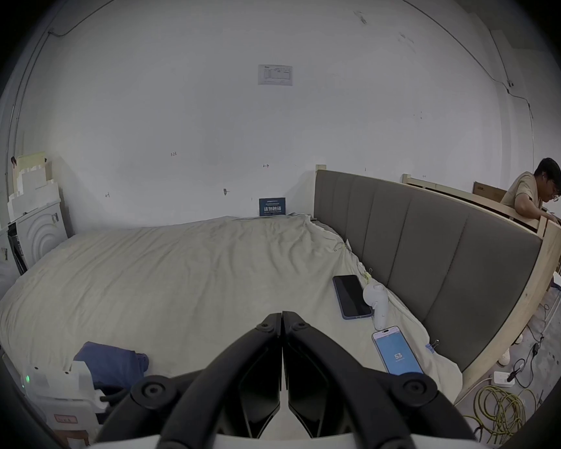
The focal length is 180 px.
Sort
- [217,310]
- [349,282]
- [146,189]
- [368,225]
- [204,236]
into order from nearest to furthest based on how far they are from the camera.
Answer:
[217,310] → [349,282] → [368,225] → [204,236] → [146,189]

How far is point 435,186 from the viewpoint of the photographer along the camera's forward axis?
102.9 cm

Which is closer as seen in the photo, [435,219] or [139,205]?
[435,219]

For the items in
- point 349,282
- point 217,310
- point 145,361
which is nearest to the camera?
point 145,361

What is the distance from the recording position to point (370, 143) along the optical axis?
1.214m

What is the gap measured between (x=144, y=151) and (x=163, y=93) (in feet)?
1.364

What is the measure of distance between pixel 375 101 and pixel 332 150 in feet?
1.916

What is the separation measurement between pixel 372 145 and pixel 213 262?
52.54 inches

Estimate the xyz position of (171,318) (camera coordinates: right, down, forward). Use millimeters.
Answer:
(-287, 241, 387)

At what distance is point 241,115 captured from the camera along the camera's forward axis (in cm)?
103.7

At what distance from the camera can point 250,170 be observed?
1165 mm

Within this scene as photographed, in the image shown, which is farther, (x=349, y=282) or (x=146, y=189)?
(x=146, y=189)

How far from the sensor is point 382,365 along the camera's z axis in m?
0.261

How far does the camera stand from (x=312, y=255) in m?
0.675

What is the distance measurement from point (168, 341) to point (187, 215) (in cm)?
99.9

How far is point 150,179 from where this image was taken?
3.461ft

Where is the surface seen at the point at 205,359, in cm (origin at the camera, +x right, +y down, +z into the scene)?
(-15.9, 27.8, 29.5)

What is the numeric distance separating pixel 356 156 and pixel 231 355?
1.424 m

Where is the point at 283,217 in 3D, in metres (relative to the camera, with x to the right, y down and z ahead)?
(0.017, -0.044, 1.169)

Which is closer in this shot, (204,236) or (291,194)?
(204,236)

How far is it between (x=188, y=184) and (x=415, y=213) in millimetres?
1228

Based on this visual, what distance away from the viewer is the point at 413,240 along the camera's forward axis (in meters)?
0.370

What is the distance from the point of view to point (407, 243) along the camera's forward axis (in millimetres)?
388
